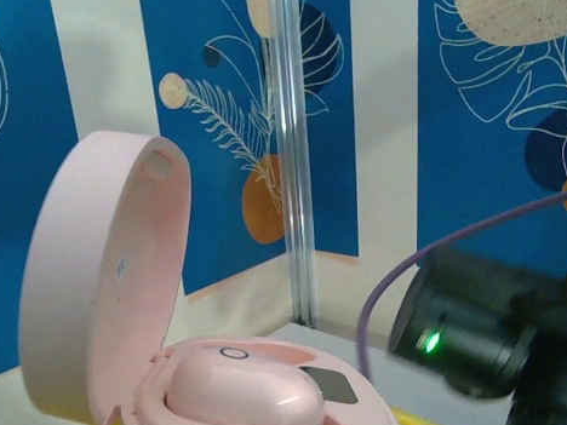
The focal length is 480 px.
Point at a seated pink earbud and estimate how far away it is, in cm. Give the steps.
Position in the image: (244, 406)
Opposite edges: (175, 371), (324, 418)
Size in the image = sqrt((324 - 175)^2 + (418 - 371)^2) = 156 px
True size: about 2.1 cm
Distance = focal length * true size / size in the image = 480 * 2.1 / 156 = 6.5 cm
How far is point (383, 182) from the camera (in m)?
0.79
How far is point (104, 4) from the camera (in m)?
0.60
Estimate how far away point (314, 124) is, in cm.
84.6
